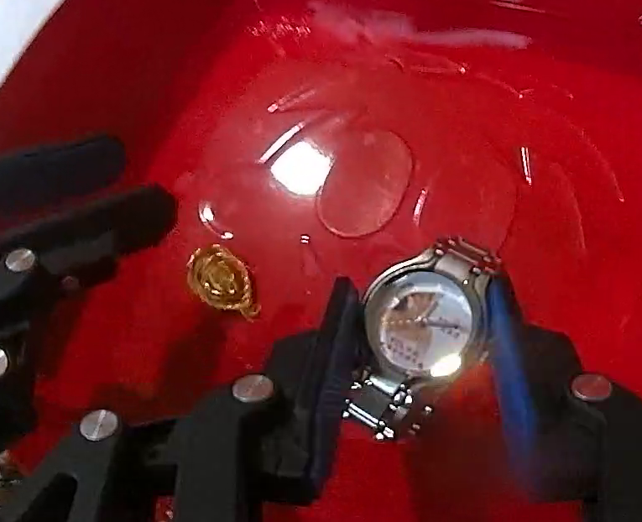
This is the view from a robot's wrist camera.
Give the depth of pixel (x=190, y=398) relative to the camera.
17.3 centimetres
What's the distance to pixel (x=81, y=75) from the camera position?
19.4 centimetres
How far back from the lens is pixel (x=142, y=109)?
22.4 centimetres
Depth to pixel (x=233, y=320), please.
17.7 centimetres
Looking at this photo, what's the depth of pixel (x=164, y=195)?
13.3 centimetres
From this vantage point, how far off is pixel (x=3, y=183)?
12.5 centimetres
